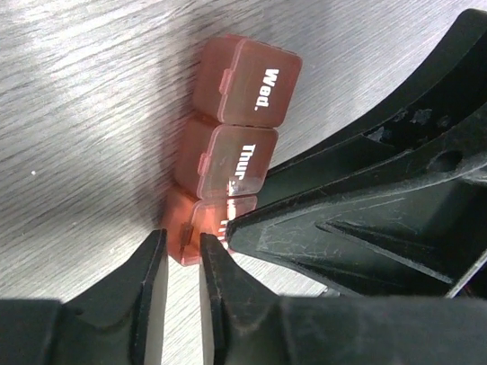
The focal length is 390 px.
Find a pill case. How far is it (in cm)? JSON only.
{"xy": [250, 71], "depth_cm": 13.1}
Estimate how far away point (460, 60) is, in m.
0.140
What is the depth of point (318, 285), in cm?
34.0
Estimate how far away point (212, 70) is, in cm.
13.2
